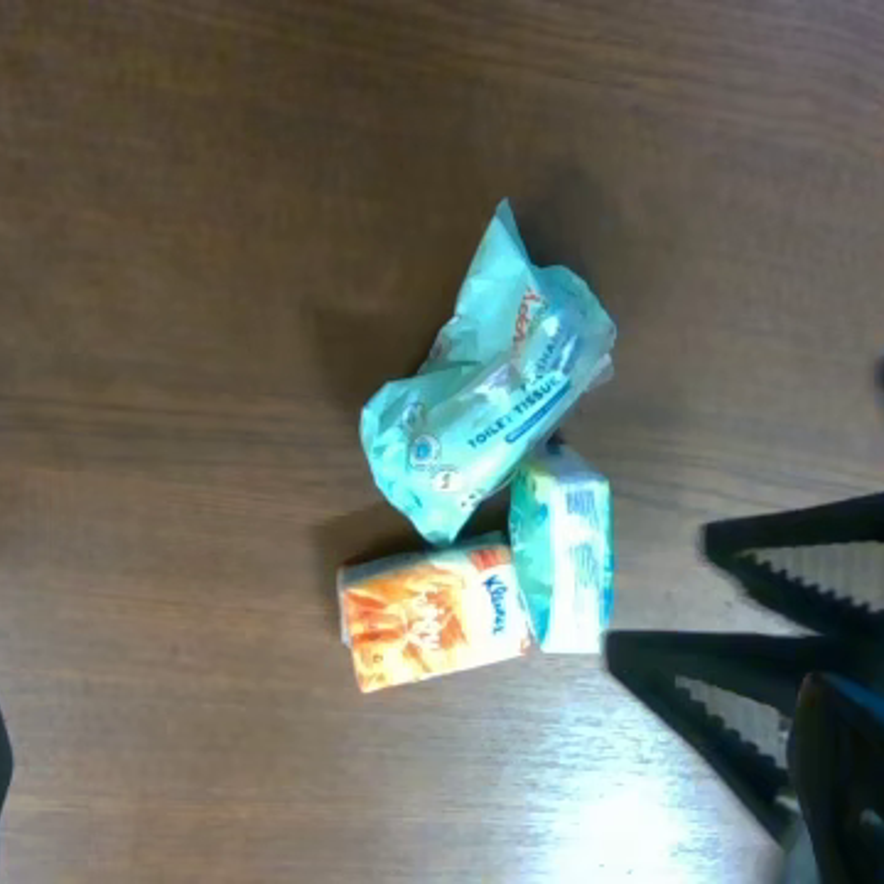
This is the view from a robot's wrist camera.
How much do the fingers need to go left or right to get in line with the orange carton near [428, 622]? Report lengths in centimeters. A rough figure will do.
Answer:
Right by 1 centimeter
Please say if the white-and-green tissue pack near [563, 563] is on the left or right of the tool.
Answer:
Right
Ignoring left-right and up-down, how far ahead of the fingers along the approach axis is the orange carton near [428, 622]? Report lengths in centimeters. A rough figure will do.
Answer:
20 centimeters
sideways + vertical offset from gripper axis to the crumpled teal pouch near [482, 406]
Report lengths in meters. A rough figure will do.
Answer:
Right by 0.03 meters, down by 0.04 meters
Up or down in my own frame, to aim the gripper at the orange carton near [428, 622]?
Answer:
Down
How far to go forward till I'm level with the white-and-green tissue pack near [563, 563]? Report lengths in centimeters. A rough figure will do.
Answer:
18 centimeters
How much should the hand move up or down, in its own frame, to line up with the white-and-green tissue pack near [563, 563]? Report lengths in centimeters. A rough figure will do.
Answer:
Down by 10 centimeters
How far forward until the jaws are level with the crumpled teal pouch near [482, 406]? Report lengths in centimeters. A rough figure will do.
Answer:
20 centimeters
